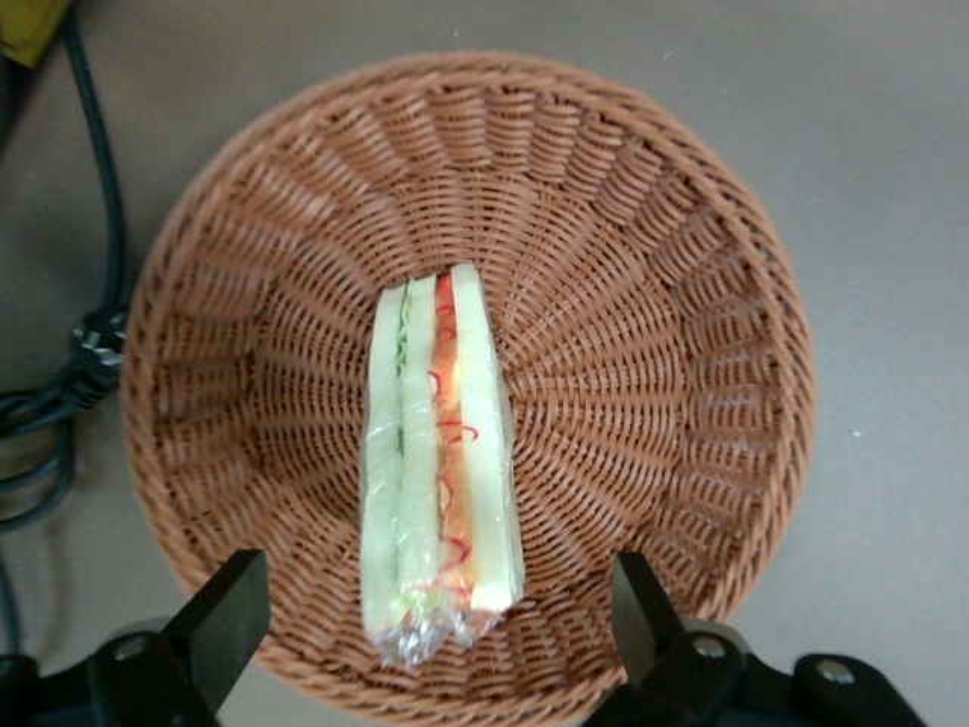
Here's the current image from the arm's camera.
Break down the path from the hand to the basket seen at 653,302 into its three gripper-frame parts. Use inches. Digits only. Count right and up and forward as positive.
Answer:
[+3.6, +2.6, +5.1]
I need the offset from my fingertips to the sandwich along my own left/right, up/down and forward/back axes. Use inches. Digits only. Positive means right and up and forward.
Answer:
[-0.2, +0.3, +1.6]
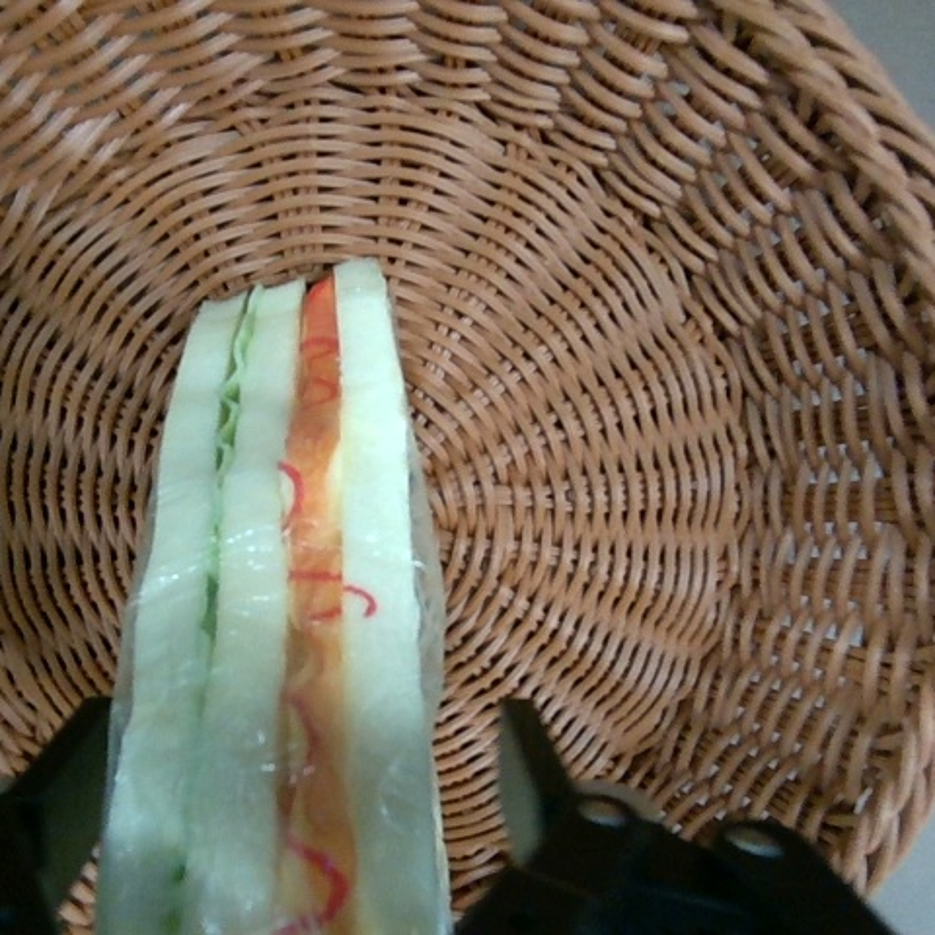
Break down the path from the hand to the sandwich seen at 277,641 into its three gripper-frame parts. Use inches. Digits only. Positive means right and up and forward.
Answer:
[-0.1, +1.2, -1.4]
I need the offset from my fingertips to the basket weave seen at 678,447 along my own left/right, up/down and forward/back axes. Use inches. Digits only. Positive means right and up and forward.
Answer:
[+3.7, +2.1, +1.8]
